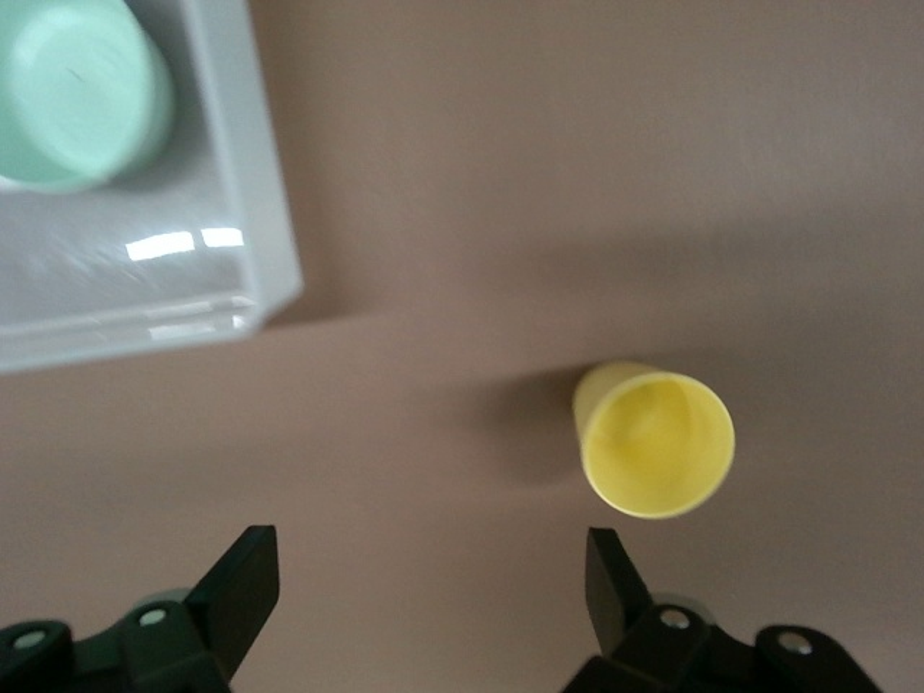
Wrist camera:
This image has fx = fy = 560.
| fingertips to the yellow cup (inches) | 8.8 |
